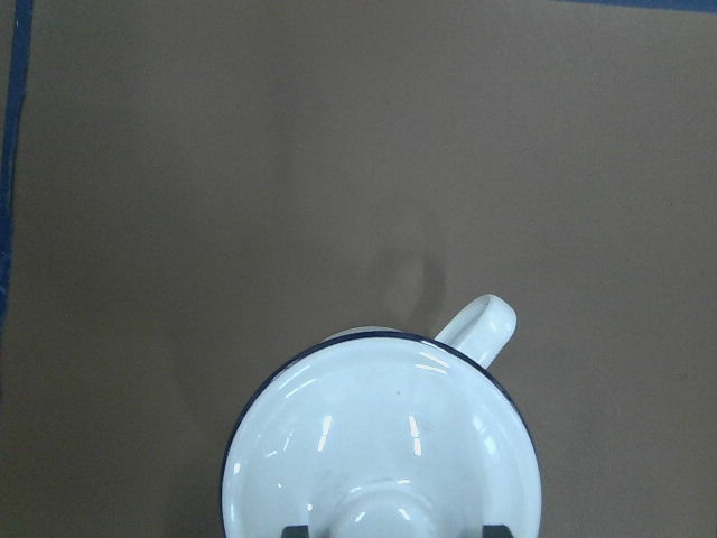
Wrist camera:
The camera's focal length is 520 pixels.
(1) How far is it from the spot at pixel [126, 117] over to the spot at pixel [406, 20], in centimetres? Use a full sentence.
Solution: The distance of the spot at pixel [126, 117] from the spot at pixel [406, 20] is about 15.9 cm.
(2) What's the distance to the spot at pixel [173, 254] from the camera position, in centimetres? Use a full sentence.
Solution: Measured from the camera, the spot at pixel [173, 254] is 27.6 cm away.
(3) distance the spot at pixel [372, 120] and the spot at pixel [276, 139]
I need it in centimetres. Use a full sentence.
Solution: The estimated distance from the spot at pixel [276, 139] to the spot at pixel [372, 120] is 5.2 cm.
